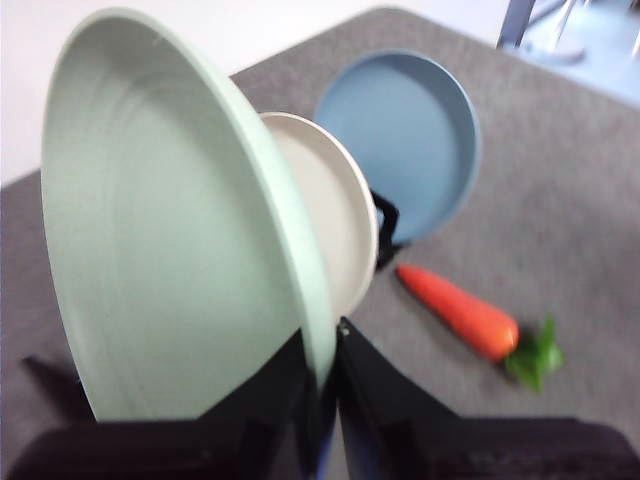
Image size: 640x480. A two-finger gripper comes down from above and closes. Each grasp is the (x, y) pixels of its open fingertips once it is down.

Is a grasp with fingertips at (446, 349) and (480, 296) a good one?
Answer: Yes

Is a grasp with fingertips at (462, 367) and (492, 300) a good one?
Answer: Yes

